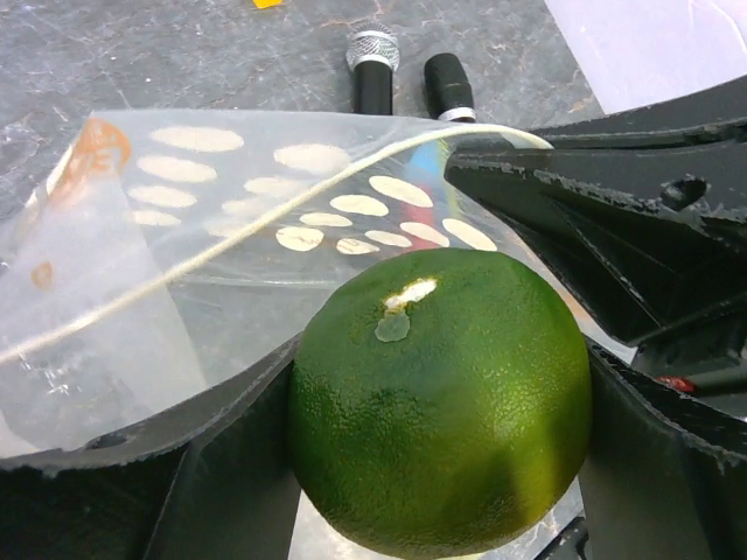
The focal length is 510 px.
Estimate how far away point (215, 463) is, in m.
0.08
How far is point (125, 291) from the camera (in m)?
0.33
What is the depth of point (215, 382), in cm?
34.3
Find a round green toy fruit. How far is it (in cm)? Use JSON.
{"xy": [441, 403], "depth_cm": 9.6}
